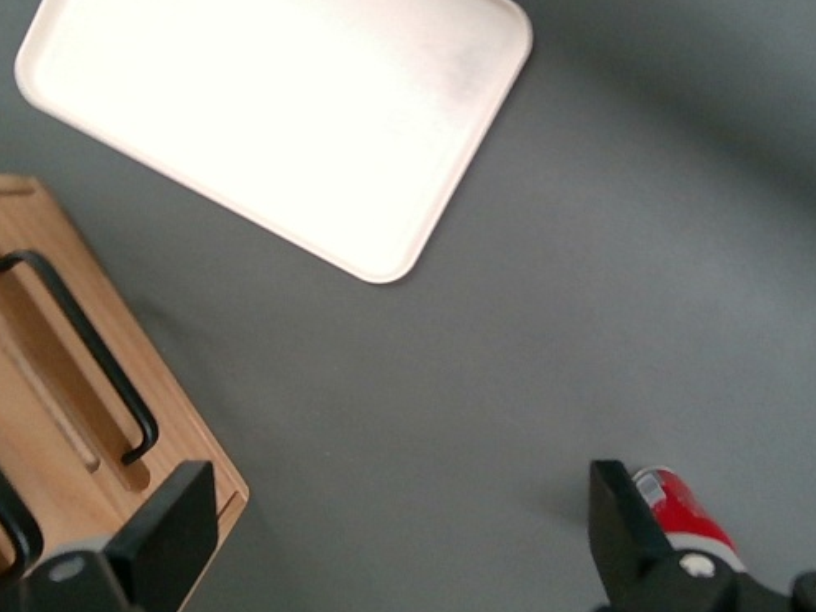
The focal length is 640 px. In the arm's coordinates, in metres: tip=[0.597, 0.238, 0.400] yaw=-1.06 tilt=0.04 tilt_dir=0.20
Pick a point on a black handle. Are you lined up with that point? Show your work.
Black handle: at (48, 274)
Where the gripper would land: (421, 274)
Gap right in the image ≈ -0.253 m
Gap up in the image ≈ 0.020 m
Image right, in the arm's axes = (cos(yaw), sin(yaw)) = (cos(-1.06), sin(-1.06)) = (0.489, -0.872)
Image up, in the arm's axes = (-sin(yaw), cos(yaw)) = (0.872, 0.489)
Move = gap right * image right + gap up * image up = -0.253 * (0.489, -0.872) + 0.020 * (0.872, 0.489) = (-0.106, 0.230) m
Goal = tip + move = (0.597, 0.238) + (-0.106, 0.230) = (0.491, 0.468) m
Distance to move = sqrt((-0.106)^2 + 0.230^2) = 0.253 m
Lined up (within 0.02 m)? 0.253 >= 0.02, so no
